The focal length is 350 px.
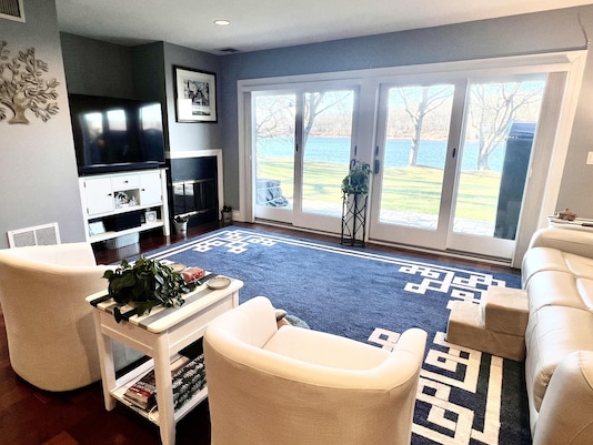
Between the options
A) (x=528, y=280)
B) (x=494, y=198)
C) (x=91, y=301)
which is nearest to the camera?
(x=91, y=301)

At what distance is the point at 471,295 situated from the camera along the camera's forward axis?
3.05 m

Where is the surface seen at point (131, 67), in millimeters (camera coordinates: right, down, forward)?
(-2233, -2096, 4666)

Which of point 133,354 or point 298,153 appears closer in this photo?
point 133,354

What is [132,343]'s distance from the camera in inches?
57.0

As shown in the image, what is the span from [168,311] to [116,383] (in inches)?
23.9

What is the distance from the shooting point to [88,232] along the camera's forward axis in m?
3.71

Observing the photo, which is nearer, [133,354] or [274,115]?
[133,354]

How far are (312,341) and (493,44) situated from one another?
3.49 meters

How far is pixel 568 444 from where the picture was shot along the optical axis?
1.22 metres

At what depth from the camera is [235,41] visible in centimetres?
434

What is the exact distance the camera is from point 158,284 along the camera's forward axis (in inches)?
58.8

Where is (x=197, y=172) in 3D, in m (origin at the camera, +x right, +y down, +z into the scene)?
(-1.47, -0.73, 5.11)

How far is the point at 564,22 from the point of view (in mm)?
3215

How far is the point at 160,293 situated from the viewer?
1499mm

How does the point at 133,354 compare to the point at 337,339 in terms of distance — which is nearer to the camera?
the point at 337,339

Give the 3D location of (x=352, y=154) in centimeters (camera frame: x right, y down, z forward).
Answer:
(69, -85, 448)

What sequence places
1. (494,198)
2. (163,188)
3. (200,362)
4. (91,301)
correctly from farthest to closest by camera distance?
1. (163,188)
2. (494,198)
3. (200,362)
4. (91,301)

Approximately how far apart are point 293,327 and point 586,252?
2.33m

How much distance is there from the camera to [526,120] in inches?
141

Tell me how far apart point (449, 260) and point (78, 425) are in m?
3.60

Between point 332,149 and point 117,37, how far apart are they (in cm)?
294

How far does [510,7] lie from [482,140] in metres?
1.18
